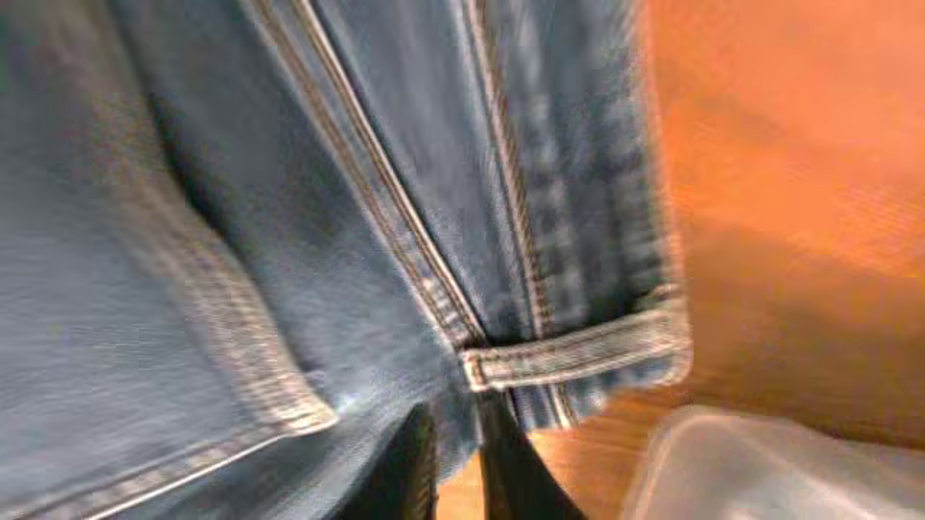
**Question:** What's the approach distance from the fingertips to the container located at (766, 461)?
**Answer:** around 3.3in

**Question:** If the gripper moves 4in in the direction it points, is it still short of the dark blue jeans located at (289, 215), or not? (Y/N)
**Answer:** N

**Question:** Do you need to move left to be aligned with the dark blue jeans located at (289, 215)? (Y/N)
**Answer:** Y

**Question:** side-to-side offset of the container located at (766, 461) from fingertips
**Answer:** right: 5.6in

